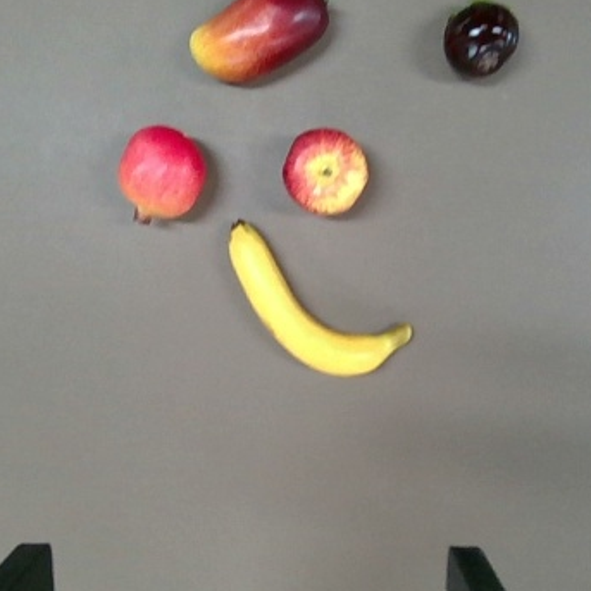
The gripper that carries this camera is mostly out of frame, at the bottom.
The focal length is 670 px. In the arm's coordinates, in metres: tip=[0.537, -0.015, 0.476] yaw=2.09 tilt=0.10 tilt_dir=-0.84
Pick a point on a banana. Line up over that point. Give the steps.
Banana: pixel (333, 352)
Going straight down, the gripper lands at: (327, 344)
Offset right in the image ~ 0.006 m
Offset up in the image ~ -0.008 m
Image right, in the arm's axes = (cos(yaw), sin(yaw)) = (cos(2.09), sin(2.09)) = (-0.496, 0.868)
Image up, in the arm's axes = (-sin(yaw), cos(yaw)) = (-0.868, -0.496)
Move = offset right * image right + offset up * image up = 0.006 * (-0.496, 0.868) + (-0.008) * (-0.868, -0.496) = (0.004, 0.009) m
Goal = tip + move = (0.537, -0.015) + (0.004, 0.009) = (0.541, -0.006) m
Distance to move = sqrt(0.004**2 + 0.009**2) = 0.010 m
Lined up to begin with (within 0.02 m)? 0.010 < 0.02, so yes
